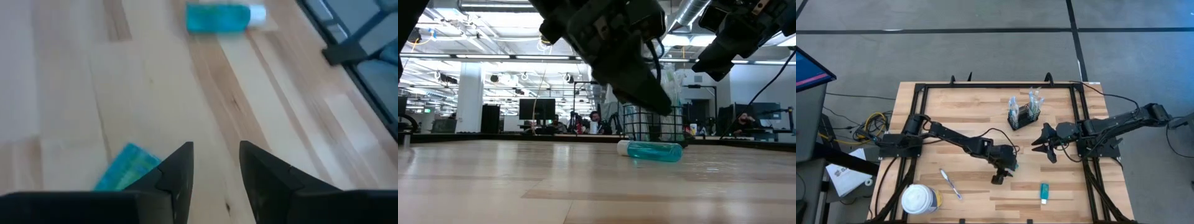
Query: Gripper-to-small teal packet at (126, 167) alignment offset, please. I need it in mm. No need to be exact.
Result: 64 mm to the left and 31 mm down.
